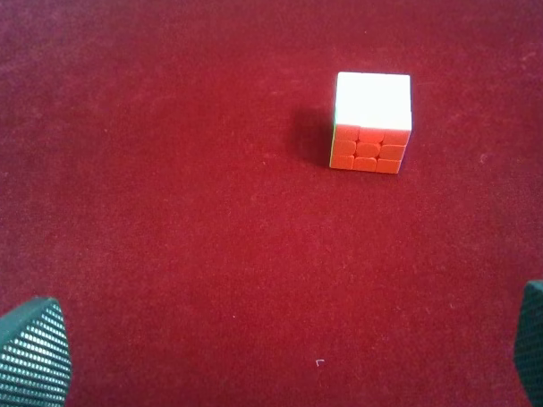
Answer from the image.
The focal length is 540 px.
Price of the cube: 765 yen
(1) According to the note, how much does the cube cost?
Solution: The cube costs 765 yen.
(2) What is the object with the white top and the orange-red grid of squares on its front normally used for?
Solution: Solving as a twisting puzzle
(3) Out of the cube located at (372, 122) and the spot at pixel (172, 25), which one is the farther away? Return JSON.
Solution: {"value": "spot at pixel (172, 25)"}
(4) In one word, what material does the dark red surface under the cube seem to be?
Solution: Fabric
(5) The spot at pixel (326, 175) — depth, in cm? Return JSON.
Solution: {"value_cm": 44.3}
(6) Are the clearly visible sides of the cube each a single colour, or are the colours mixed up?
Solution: Each a single colour
